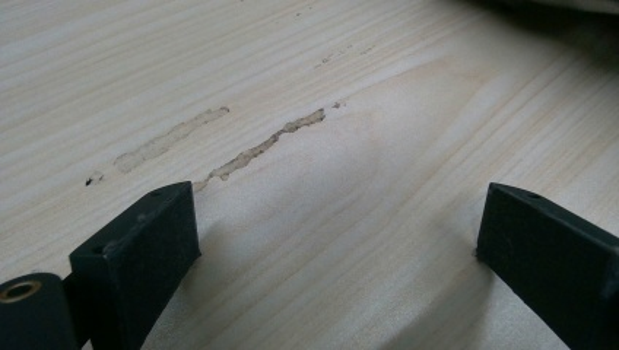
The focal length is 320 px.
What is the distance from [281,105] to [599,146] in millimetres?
121

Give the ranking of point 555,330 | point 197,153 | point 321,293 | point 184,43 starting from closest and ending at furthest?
point 555,330 → point 321,293 → point 197,153 → point 184,43

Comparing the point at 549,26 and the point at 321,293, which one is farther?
the point at 549,26

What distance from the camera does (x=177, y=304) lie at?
92mm

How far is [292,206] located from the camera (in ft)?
0.35

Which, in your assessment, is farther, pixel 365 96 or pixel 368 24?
pixel 368 24

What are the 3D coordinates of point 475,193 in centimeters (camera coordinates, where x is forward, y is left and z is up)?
(10.8, -5.7, -0.6)

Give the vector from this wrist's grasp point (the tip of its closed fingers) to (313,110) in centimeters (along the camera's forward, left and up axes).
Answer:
(1.2, 0.8, 3.3)

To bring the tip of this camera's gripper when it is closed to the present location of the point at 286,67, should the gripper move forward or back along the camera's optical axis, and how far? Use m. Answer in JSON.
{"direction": "forward", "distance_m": 0.022}

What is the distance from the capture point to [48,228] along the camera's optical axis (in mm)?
103

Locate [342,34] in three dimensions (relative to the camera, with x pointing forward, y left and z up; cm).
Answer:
(14.6, -1.5, 6.5)

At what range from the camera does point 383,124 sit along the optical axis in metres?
0.12

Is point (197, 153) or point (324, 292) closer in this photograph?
point (324, 292)

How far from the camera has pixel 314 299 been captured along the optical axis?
0.09 meters

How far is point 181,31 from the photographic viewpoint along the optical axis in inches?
5.78

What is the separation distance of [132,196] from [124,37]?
84 millimetres

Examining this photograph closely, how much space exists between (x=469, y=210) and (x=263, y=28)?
0.12 m

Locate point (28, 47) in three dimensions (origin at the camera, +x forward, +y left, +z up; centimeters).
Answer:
(14.1, 12.6, 5.8)

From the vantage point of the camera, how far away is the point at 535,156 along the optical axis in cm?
11.5

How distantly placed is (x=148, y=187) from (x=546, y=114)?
153 mm

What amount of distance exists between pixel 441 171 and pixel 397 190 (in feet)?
0.06

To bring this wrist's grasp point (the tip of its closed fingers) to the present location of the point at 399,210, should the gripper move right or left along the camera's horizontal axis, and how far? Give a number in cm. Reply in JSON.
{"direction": "right", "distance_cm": 2.0}

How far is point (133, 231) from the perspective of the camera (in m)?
0.06

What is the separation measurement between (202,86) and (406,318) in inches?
4.47

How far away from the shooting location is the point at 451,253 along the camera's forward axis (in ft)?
0.32

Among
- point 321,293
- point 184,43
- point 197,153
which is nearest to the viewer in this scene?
point 321,293

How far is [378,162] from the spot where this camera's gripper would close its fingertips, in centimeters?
1.9
